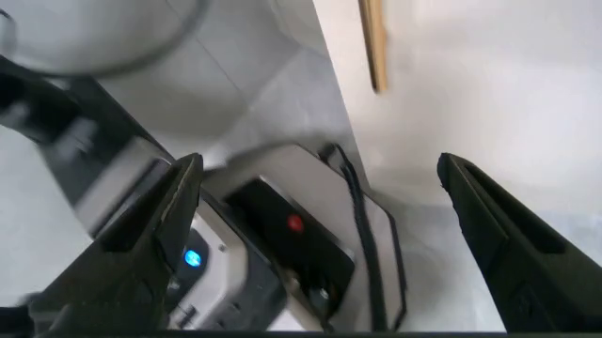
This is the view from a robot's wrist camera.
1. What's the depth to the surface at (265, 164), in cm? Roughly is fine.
about 76 cm
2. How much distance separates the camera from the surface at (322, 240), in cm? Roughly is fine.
about 72 cm
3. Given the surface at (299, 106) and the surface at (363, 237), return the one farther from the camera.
the surface at (299, 106)
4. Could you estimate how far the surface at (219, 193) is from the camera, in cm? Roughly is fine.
about 72 cm
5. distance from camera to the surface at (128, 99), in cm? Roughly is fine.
about 77 cm
